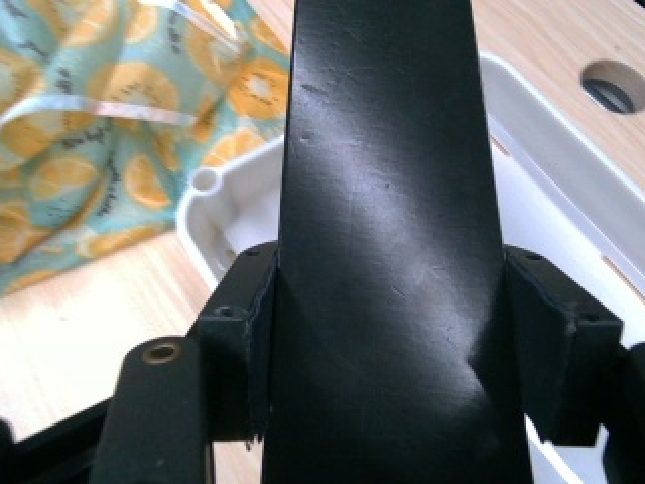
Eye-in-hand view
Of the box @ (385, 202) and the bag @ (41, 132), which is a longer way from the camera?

The bag.

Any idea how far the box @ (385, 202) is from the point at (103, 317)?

0.194 m.

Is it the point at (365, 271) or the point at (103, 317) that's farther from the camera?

The point at (103, 317).

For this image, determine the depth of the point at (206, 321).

0.070 m.

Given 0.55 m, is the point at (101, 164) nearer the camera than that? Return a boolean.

True

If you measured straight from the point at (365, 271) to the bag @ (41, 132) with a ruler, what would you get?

0.206 m.

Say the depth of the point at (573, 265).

0.241 m.

